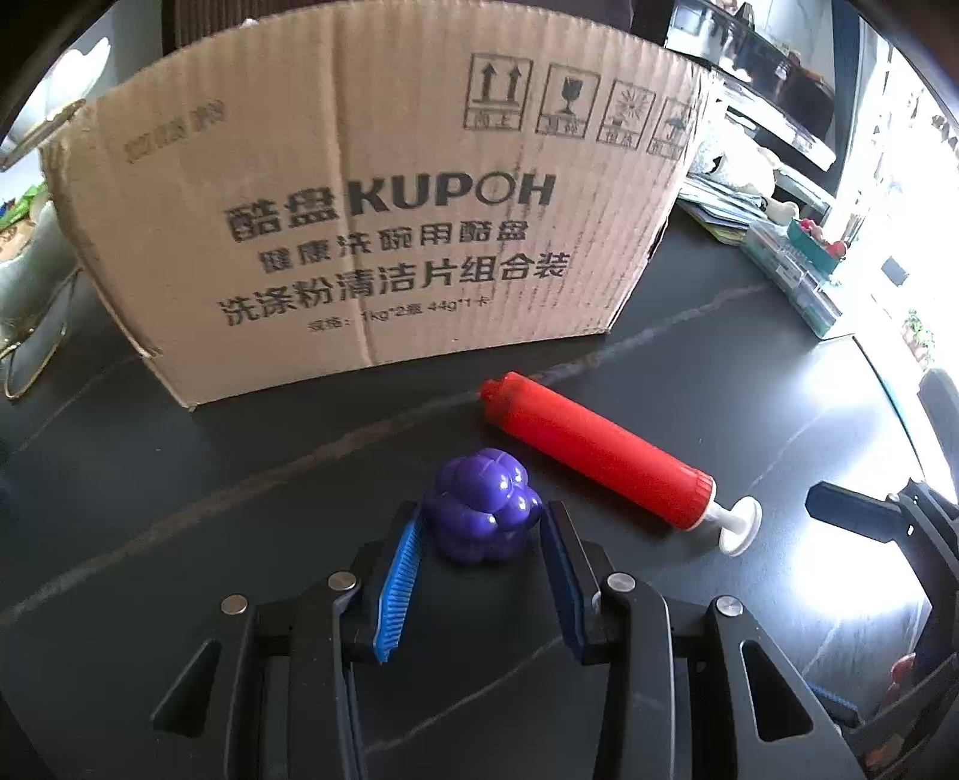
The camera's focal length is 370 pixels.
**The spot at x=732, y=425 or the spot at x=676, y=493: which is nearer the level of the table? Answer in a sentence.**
The one that's lower is the spot at x=732, y=425.

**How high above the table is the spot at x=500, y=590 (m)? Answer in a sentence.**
Relative to the table, the height of the spot at x=500, y=590 is 0.000 m.

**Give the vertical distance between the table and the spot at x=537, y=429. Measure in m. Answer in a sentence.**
The spot at x=537, y=429 is 0.017 m above the table.

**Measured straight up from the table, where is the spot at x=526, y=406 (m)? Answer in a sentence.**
Measured up from the table, the spot at x=526, y=406 is at 0.021 m.

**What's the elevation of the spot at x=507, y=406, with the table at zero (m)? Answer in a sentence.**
The spot at x=507, y=406 is 0.019 m above the table.

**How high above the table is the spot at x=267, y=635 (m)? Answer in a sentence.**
The spot at x=267, y=635 is 0.055 m above the table.

